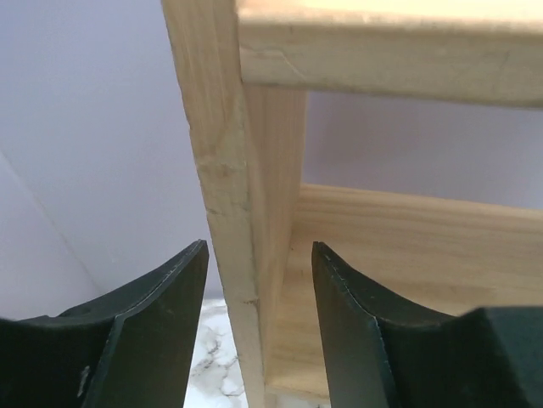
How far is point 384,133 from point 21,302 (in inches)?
14.77

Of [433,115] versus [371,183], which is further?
[371,183]

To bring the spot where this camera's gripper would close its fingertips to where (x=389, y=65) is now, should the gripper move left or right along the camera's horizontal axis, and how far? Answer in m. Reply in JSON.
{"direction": "right", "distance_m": 0.032}

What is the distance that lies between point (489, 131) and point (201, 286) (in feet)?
1.03

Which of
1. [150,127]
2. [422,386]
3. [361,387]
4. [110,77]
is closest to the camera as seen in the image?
[422,386]

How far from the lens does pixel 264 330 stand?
18.5cm

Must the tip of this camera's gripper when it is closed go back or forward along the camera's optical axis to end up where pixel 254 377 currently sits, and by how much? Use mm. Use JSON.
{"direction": "forward", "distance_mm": 64}

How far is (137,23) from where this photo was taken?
0.788ft

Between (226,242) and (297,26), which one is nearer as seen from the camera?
(297,26)

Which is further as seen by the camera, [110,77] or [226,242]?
[110,77]

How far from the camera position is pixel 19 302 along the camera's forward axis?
30.2cm

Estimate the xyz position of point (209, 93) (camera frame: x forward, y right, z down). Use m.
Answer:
(0.085, -0.016, -0.029)

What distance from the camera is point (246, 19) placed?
7.2 cm

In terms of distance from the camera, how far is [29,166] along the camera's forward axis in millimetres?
307

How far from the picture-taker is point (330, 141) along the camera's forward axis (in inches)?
12.80

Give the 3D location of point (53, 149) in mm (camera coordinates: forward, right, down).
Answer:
(298, -199, -53)

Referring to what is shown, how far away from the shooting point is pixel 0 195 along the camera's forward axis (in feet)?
0.94

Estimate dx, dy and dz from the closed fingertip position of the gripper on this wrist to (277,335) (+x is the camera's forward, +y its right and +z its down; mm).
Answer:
(83, 9, 70)

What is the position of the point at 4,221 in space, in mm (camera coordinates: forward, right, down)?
(290, -238, 12)

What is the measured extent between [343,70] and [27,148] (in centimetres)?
32.0

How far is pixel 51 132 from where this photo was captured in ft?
0.94

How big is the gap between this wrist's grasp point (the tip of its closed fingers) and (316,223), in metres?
0.16

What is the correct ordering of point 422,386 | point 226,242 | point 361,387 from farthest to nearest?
point 226,242, point 361,387, point 422,386

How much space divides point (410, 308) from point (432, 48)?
0.190 feet

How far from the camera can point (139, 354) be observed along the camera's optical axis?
0.07m

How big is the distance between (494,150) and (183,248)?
365mm

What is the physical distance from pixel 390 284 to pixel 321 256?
6.23 inches
